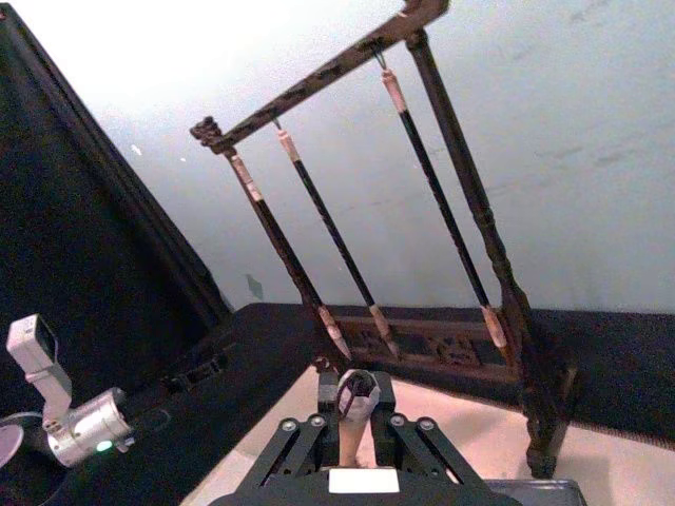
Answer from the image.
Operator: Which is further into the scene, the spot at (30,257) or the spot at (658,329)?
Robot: The spot at (30,257).
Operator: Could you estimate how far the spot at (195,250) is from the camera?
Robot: The spot at (195,250) sits about 109.2 cm away.
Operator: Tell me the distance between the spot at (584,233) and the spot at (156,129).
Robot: Roughly 79.3 cm in a straight line.
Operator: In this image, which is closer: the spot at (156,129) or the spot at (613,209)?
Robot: That would be the spot at (613,209).
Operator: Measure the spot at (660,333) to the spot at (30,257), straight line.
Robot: Looks like 112.3 cm.
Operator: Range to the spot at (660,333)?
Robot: Maybe 37.8 cm.
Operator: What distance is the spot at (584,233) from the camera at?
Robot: Maybe 41.0 cm.
